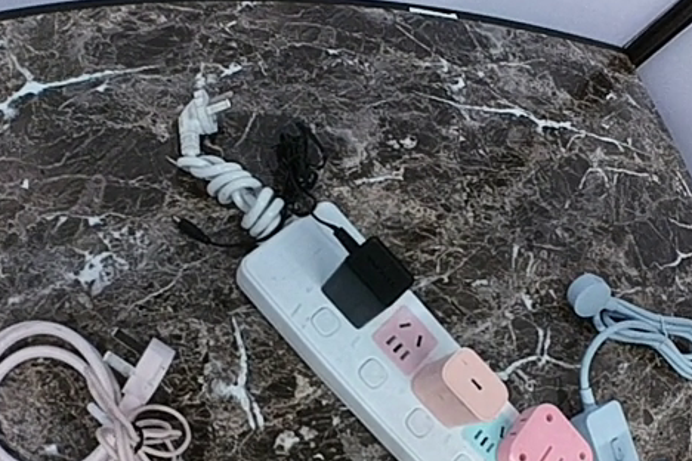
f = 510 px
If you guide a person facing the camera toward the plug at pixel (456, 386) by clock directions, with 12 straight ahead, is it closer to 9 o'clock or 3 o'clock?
9 o'clock

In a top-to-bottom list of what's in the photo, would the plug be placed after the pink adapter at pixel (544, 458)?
No

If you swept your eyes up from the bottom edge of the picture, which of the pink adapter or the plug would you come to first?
The pink adapter

